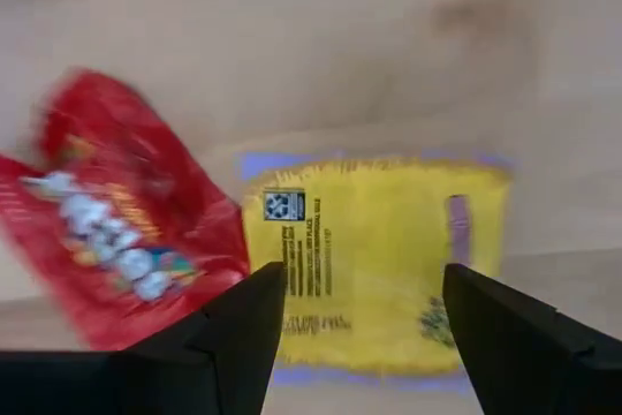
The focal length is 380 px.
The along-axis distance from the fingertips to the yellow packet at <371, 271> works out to 1 cm.
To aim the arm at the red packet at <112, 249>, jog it 8 cm left and 0 cm up.
